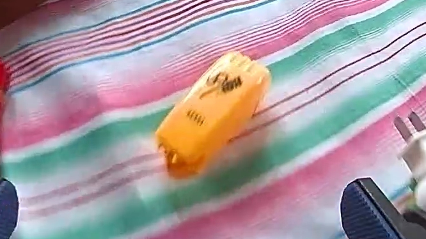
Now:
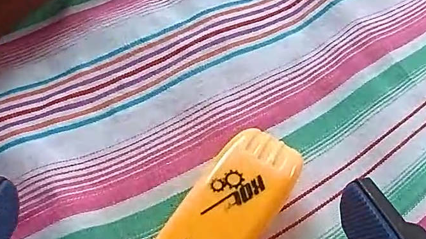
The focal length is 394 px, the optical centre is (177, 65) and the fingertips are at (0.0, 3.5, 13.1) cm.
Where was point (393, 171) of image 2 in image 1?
[341, 96]
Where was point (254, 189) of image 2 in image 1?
[234, 84]
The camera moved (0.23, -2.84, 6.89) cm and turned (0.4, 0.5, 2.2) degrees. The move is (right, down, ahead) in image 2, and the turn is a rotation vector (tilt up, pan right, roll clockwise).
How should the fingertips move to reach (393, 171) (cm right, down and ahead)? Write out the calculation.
Same point in image 1: (341, 96)
Lens distortion: too large to triangulate
Estimated depth ~ 13.9 cm
Right of the camera ~ 8.8 cm
Down from the camera ~ 4.4 cm
From the fingertips = (right, down, depth) - fingertips = (8.8, 4.4, 13.9) - (0.0, 3.5, 13.1) = (8.8, 0.9, 0.8) cm
Between the fingers? no
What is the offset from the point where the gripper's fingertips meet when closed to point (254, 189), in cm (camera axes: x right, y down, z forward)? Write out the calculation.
Same point in image 1: (234, 84)
Lens distortion: small
Corrected for the turn = (234, 84) rotated by (-0.4, -0.5, -2.2) degrees = (231, 85)
Shift in y = 85 - 189 = -104 px
Pixels from centre = 85 - 65 = 20 px
Depth = (focal length * move down - pixels from centre * move ahead) / shift = (394 * (-2.84) - 20 * 6.89) / (-104) = (-1118.96 - 137.8) / (-104) = -1256.76 / (-104) = 12.1 cm
Right of the camera ~ 2.5 cm
Down from the camera ~ 4.0 cm
From the fingertips = (right, down, depth) - fingertips = (2.5, 4.0, 12.1) - (0.0, 3.5, 13.1) = (2.5, 0.5, -1.0) cm
Between the fingers? maybe
